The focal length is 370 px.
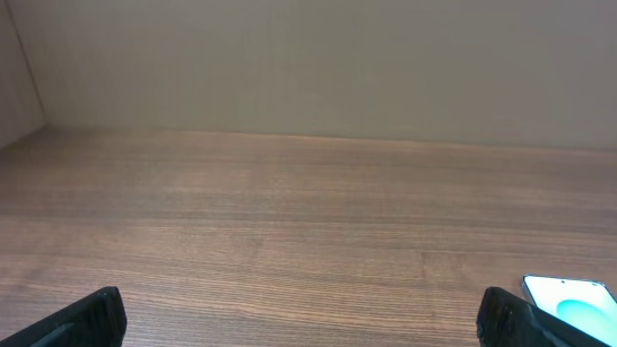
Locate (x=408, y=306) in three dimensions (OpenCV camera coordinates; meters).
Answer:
(0.086, 0.115, 0.314)

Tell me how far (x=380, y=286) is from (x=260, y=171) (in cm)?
25.7

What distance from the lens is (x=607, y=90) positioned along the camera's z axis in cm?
55.6

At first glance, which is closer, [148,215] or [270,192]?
[148,215]

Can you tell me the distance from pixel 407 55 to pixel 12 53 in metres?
0.650

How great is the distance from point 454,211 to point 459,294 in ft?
0.443

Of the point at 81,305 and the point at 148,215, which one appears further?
the point at 148,215

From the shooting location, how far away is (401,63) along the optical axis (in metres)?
0.570

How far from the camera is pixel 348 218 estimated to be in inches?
16.81

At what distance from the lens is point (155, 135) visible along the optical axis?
0.642m

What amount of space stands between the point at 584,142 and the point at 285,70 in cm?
50.6

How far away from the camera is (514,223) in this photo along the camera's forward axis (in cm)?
42.1

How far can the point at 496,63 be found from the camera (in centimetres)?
55.5

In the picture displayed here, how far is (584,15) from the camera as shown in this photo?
1.674 ft

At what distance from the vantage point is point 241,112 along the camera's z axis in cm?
63.9

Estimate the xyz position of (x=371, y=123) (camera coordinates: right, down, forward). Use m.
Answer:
(0.106, -0.084, 0.624)

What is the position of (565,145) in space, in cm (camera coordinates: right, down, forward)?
(42.6, -4.7, 60.5)

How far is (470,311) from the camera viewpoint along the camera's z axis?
31.1cm

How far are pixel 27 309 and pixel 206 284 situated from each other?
0.149m

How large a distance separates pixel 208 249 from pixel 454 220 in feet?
0.912

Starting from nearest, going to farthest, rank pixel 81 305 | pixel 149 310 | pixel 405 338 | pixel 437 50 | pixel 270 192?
pixel 81 305
pixel 405 338
pixel 149 310
pixel 270 192
pixel 437 50

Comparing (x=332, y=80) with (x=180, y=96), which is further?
(x=180, y=96)

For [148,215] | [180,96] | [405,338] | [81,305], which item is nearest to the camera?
[81,305]
